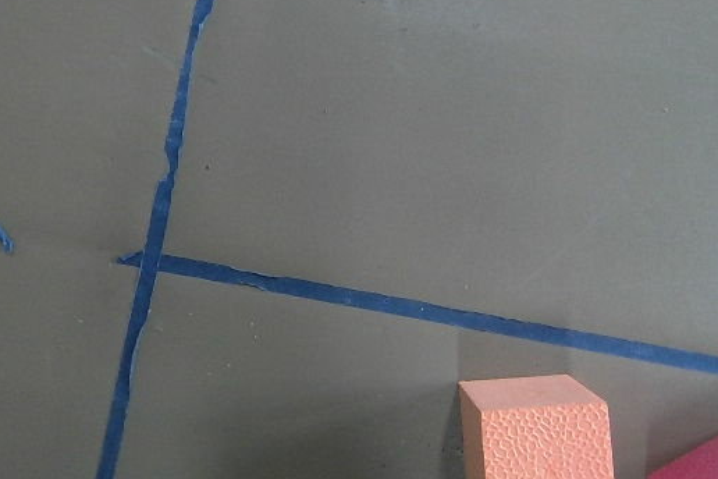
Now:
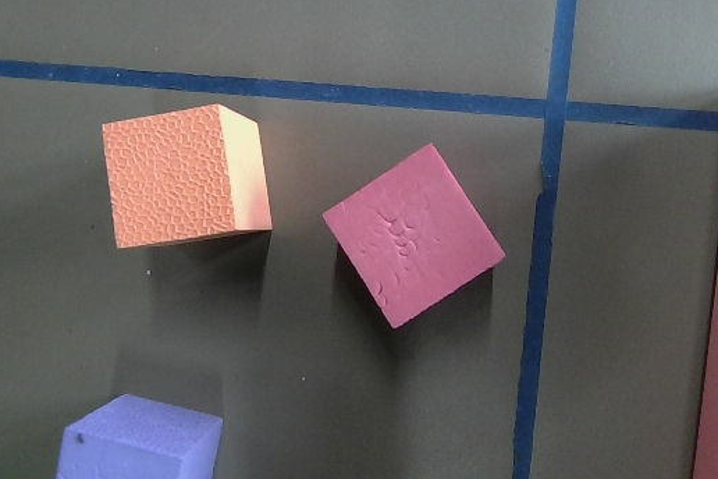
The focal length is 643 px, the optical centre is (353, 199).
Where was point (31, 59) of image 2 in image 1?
[327, 281]
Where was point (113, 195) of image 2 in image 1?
out of view
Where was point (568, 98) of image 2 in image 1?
out of view
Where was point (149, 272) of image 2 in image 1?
out of view
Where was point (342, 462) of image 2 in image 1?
out of view
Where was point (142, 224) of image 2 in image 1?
out of view
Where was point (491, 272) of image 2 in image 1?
out of view
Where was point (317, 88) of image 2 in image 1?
[631, 346]
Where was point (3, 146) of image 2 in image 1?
[289, 371]
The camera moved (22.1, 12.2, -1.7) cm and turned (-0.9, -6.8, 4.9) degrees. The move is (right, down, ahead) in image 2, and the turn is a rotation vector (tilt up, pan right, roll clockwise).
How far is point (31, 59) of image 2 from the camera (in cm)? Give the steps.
Same point in image 1: (327, 281)
Lens distortion: small
Corrected for the turn = (327, 281) rotated by (0.9, 6.8, -4.9) degrees = (410, 270)
Shift in x = 410 − 31 = 379 px
Pixels from centre = 410 − 353 = 57 px
Depth = (focal length × move right − pixels from centre × move ahead) ÷ shift = (643 × 22.1 − 57 × (-1.7)) ÷ 379 = (14210.3 − (-96.9)) ÷ 379 = 14307.2 ÷ 379 = 37.7 cm
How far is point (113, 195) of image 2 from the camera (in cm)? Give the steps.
Same point in image 1: out of view, so can't triangulate
Depth ≈ 30.4 cm
